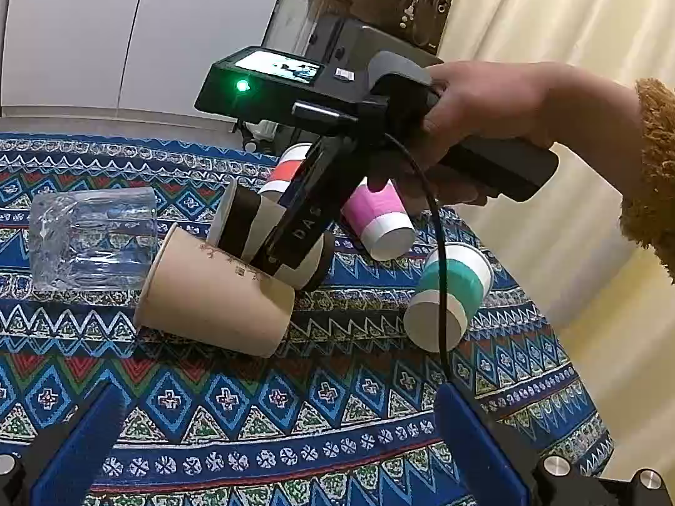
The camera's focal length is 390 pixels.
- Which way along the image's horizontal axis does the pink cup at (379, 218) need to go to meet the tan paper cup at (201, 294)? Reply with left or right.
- left
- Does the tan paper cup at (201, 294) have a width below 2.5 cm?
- no
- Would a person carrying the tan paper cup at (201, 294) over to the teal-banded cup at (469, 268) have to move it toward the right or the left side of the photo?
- right
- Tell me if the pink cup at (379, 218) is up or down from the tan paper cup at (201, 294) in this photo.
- up
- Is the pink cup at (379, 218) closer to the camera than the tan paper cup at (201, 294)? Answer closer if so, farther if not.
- farther
